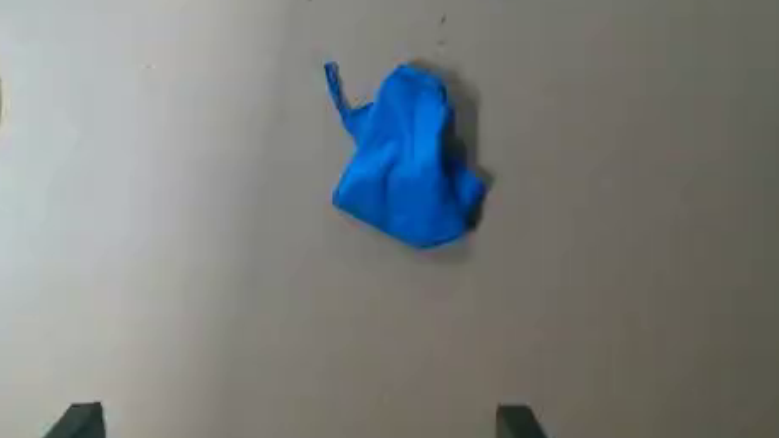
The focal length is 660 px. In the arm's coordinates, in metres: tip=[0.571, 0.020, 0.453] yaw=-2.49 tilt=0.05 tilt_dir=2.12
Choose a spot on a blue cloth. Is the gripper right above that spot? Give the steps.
Blue cloth: at (404, 184)
Going straight down, the gripper lands at: (335, 161)
Gap right in the picture ≈ 0.059 m
Gap up in the picture ≈ -0.015 m
Picture right, in the arm's axes = (cos(yaw), sin(yaw)) = (cos(-2.49), sin(-2.49)) = (-0.795, -0.606)
Picture up, in the arm's axes = (-sin(yaw), cos(yaw)) = (0.606, -0.795)
Move = gap right × picture right + gap up × picture up = 0.059 × (-0.795, -0.606) + (-0.015) × (0.606, -0.795) = (-0.056, -0.024) m
New position = tip + move = (0.571, 0.020) + (-0.056, -0.024) = (0.515, -0.004) m
Length of the move = √((-0.056)² + (-0.024)²) = 0.061 m
Lined up (within 0.02 m)? 0.061 ≥ 0.02, so no
